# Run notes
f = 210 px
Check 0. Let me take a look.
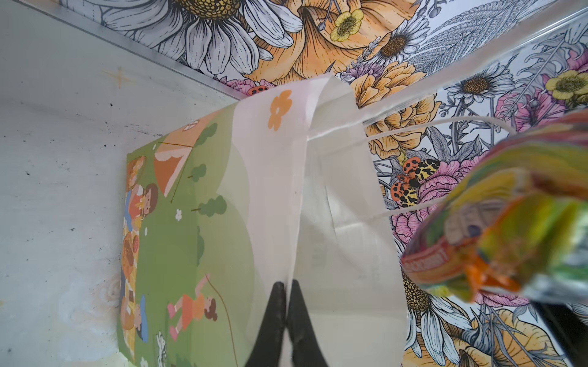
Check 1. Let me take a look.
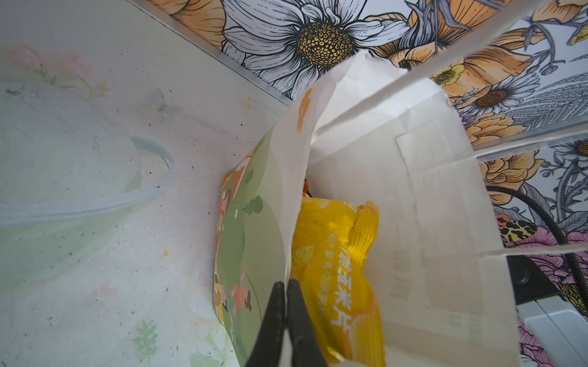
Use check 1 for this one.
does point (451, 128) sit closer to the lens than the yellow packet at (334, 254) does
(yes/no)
no
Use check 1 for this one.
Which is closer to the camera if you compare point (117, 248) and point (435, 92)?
point (435, 92)
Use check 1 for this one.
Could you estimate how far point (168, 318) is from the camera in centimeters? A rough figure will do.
24 centimetres
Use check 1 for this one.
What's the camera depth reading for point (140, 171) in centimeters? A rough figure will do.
26 centimetres
